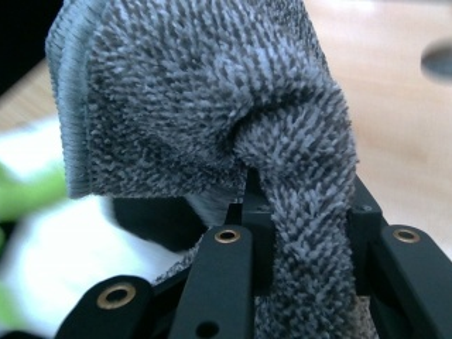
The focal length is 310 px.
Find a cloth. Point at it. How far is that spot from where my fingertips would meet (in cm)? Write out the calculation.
Where the fingertips would meet: pixel (297, 193), depth ≈ 11.2 cm
Cloth: pixel (208, 106), depth ≈ 7.7 cm
Forward = object depth - fingertip depth = 7.7 - 11.2 = -3.5 cm
Right of the fingertips ≈ -2.5 cm
Down from the fingertips ≈ -2.4 cm
Total distance = √(forward² + right² + down²) = √((-3.5)² + (-2.5)² + (-2.4)²) = 4.9 cm
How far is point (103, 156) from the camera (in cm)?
8.7
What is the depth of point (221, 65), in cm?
7.3
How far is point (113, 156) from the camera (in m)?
0.089
